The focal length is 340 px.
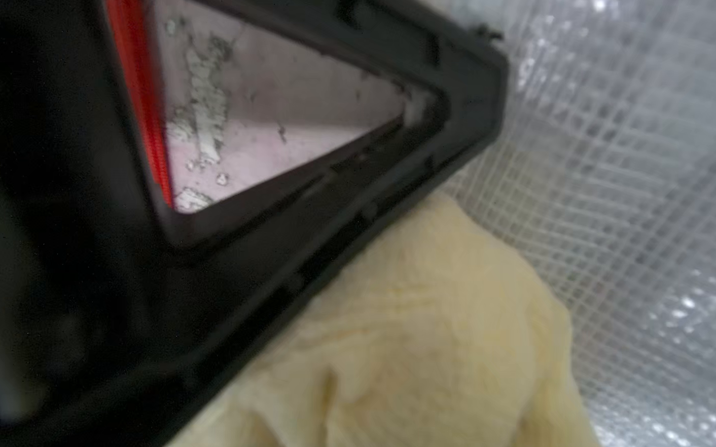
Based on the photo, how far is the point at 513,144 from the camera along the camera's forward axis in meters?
0.07

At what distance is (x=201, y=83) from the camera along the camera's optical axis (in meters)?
0.10

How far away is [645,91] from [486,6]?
0.106 ft

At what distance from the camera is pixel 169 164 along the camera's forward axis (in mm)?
120

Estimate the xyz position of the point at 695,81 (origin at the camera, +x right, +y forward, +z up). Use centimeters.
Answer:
(5.7, 5.3, 2.2)

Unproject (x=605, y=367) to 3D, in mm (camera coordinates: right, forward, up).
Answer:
(62, 81, -33)

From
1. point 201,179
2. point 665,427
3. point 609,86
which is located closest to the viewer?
point 609,86

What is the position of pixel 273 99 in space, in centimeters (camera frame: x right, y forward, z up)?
(-2.2, 9.2, 3.1)

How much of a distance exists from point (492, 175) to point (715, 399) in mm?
69

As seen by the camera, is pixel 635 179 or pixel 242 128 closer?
pixel 635 179

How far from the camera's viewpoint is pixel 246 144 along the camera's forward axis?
102mm

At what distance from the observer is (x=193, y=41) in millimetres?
95

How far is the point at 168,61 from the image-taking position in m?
0.10

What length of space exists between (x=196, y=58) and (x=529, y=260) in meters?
0.10

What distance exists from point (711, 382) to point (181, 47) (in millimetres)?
153

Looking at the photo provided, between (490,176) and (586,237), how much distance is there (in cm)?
2.4

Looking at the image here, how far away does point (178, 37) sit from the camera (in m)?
0.10

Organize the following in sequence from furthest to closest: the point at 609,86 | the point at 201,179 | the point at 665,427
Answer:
the point at 201,179 > the point at 665,427 > the point at 609,86

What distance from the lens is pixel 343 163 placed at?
67 mm

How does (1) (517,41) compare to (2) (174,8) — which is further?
(2) (174,8)

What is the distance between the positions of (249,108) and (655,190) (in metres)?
0.10

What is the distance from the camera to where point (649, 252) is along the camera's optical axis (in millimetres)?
67
